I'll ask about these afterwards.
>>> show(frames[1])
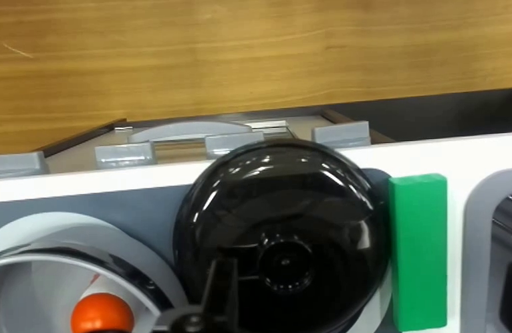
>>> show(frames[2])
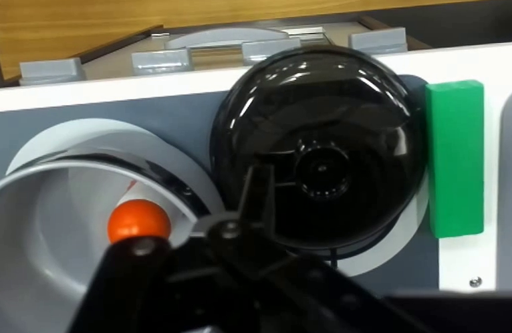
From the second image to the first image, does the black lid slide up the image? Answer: no
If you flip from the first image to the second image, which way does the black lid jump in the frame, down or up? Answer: up
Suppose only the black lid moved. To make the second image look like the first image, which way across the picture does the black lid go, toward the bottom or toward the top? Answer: toward the bottom
